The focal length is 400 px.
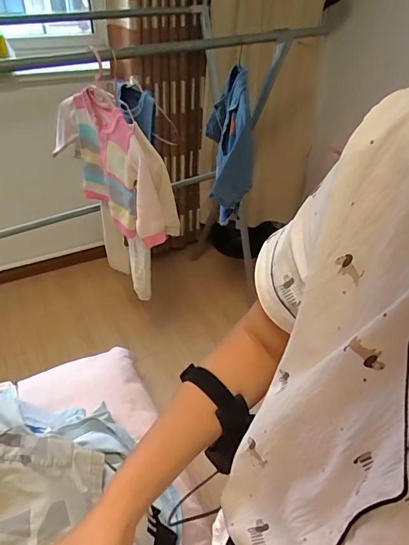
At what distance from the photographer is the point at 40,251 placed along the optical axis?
2.030 meters

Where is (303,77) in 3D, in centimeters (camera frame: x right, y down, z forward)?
(42.1, -82.7, 169.7)

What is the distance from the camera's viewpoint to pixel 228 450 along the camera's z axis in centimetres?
42.4

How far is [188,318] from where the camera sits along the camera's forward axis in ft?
6.847

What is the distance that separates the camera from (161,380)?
6.034ft

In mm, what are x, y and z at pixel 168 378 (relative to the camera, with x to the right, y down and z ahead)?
(-166, 490, 1857)

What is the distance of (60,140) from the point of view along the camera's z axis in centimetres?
118.6

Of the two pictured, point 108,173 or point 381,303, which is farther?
point 108,173

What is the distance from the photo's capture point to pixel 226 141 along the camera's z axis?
1.189 m

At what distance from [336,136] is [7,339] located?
173.5 centimetres

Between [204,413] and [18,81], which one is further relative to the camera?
[18,81]

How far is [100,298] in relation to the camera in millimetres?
2033

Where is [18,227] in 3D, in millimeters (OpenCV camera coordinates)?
(-584, -141, 1259)

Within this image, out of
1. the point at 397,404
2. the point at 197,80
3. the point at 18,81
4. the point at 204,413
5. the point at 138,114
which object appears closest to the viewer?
the point at 397,404

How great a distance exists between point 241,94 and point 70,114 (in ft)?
1.550

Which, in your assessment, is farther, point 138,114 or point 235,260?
point 235,260

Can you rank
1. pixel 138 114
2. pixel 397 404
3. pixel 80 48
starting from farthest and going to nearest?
pixel 80 48, pixel 138 114, pixel 397 404

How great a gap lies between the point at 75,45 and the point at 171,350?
1698mm

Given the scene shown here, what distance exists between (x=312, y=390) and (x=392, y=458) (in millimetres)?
69

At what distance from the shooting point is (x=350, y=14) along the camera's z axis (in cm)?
156.4

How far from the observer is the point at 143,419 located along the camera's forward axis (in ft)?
3.327

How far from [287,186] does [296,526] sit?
6.227ft

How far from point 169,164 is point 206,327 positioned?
85.1 centimetres
